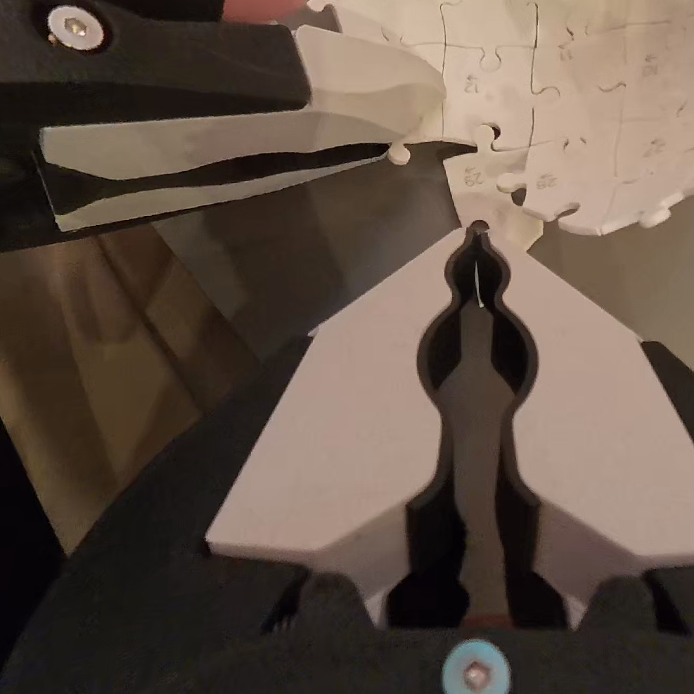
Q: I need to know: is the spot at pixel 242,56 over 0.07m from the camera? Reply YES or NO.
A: YES
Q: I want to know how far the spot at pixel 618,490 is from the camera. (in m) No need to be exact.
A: 0.07m
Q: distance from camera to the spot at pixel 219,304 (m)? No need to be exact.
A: 0.18m
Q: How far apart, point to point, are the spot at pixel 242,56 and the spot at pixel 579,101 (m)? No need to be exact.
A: 0.08m
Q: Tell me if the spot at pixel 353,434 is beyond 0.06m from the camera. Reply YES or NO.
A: YES
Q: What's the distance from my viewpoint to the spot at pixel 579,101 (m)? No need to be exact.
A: 0.13m
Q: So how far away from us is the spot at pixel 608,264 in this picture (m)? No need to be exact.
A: 0.14m
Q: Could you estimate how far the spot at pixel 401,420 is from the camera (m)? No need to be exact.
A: 0.08m
